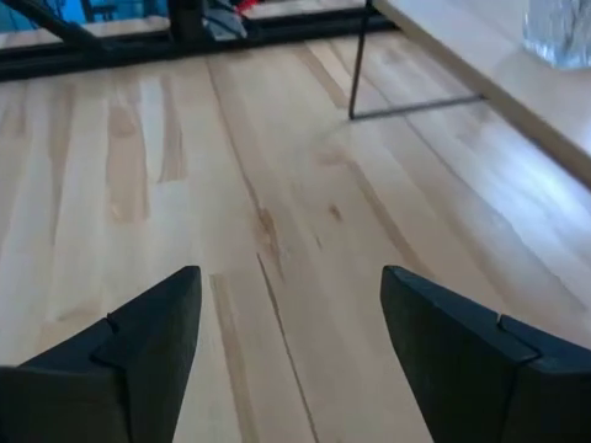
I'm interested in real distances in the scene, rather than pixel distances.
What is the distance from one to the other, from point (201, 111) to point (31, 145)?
0.20 m

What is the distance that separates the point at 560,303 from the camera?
327 mm

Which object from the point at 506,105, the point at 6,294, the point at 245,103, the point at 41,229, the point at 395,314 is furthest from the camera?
the point at 245,103

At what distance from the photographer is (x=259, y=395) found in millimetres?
265

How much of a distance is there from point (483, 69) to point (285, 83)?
31.8 centimetres

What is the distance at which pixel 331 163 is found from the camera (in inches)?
17.17

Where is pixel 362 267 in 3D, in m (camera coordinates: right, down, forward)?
(0.056, 0.039, 0.342)

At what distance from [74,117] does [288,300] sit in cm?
37.2

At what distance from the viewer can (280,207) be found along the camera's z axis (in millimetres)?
387

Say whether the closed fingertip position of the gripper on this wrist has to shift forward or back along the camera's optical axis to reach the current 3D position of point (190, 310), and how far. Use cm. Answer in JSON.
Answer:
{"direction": "back", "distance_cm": 2.0}

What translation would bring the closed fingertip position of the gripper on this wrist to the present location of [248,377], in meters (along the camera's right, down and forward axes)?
(-0.034, 0.089, 0.163)

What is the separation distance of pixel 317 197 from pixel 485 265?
0.16 meters

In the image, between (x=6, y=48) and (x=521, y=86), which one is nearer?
(x=521, y=86)

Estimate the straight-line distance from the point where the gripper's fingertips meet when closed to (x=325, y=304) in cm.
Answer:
21.2

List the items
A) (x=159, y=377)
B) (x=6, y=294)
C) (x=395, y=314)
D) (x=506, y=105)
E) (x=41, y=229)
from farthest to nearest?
1. (x=41, y=229)
2. (x=6, y=294)
3. (x=506, y=105)
4. (x=395, y=314)
5. (x=159, y=377)

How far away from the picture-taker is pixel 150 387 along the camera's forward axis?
0.07m

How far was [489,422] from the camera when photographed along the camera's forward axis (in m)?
0.07

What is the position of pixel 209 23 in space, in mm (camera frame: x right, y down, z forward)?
(-132, -304, 600)

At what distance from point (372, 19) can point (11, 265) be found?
63.0cm

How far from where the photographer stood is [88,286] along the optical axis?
0.32 meters

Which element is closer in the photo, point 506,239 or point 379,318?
point 379,318

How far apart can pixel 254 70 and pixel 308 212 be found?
0.29 m

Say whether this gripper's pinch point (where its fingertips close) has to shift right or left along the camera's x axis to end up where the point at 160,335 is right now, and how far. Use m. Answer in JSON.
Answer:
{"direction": "left", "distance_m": 0.026}

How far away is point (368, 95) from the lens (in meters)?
0.54

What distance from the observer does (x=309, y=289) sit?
325mm

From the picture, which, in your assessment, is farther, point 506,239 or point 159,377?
point 506,239

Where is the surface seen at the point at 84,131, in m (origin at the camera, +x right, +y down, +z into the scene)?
(-0.256, -0.110, 0.461)
